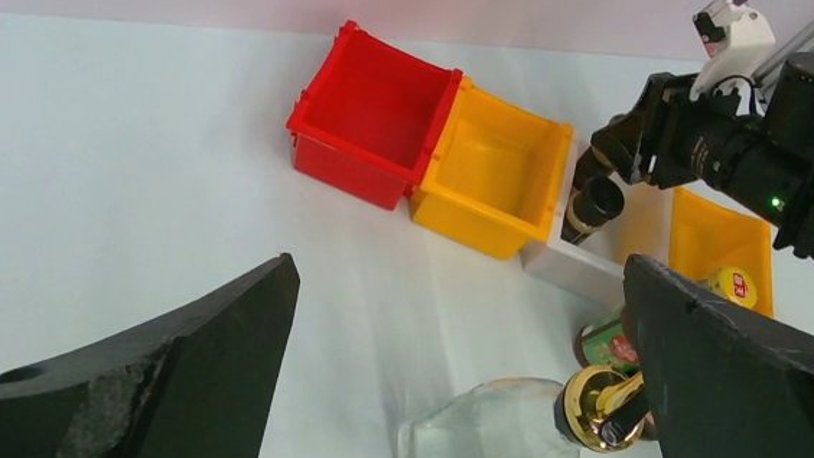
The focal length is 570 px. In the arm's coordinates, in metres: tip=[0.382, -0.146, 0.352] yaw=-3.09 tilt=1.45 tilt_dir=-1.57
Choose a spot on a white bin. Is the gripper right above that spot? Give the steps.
White bin: at (569, 268)
Where the gripper would land: (314, 452)
Gap right in the picture: about 0.207 m
Gap up in the picture: about 0.162 m
Picture right, in the arm's axes = (cos(yaw), sin(yaw)) = (cos(-3.09), sin(-3.09)) = (-0.999, -0.052)
Picture up, in the arm's axes = (-sin(yaw), cos(yaw)) = (0.052, -0.999)
Move = gap right * picture right + gap up * picture up = 0.207 * (-0.999, -0.052) + 0.162 * (0.052, -0.999) = (-0.198, -0.173) m
New position = tip + move = (0.382, -0.146) + (-0.198, -0.173) = (0.184, -0.319) m
Length of the move = sqrt((-0.198)^2 + (-0.173)^2) = 0.263 m
Lined up (within 0.02 m)? 0.263 >= 0.02, so no
